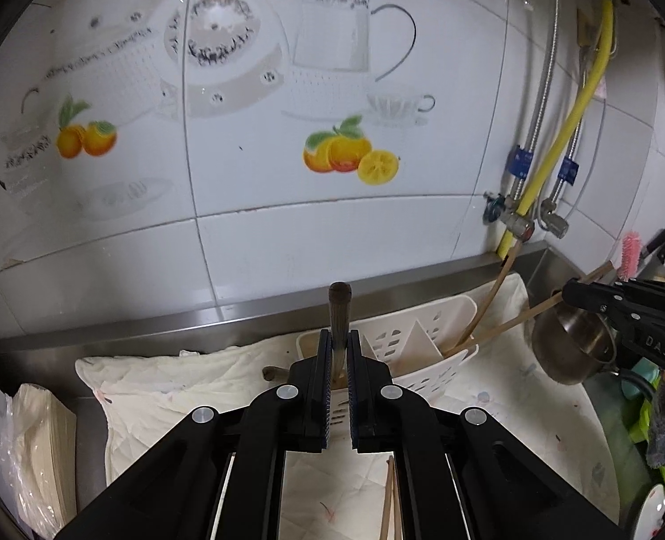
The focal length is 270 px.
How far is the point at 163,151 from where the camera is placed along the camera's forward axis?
6.84 inches

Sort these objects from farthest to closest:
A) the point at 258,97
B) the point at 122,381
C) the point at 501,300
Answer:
the point at 501,300, the point at 122,381, the point at 258,97

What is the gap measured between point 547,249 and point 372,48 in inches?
21.57

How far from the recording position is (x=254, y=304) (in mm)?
294

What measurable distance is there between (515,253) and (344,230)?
0.648 ft

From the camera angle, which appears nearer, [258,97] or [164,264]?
[258,97]

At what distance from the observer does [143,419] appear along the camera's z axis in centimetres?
24.3

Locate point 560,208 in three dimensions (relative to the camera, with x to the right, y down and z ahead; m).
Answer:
(0.496, -0.135, 0.433)

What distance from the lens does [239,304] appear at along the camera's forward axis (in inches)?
11.50

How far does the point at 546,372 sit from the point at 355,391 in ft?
1.533

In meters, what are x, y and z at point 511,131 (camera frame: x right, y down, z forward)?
(0.241, -0.187, 0.276)

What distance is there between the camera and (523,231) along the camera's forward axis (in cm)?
29.6

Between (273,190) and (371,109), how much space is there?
11.6 centimetres

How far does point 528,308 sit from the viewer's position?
1.513ft

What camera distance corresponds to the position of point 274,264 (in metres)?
0.284

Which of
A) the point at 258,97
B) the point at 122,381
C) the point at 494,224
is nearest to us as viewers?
the point at 258,97

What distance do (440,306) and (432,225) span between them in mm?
110

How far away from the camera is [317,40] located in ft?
0.523

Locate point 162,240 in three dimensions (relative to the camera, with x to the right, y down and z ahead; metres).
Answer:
(-0.159, -0.028, 0.218)

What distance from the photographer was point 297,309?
297 millimetres

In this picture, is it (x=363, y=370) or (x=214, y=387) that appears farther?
(x=214, y=387)

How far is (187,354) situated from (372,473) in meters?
0.245
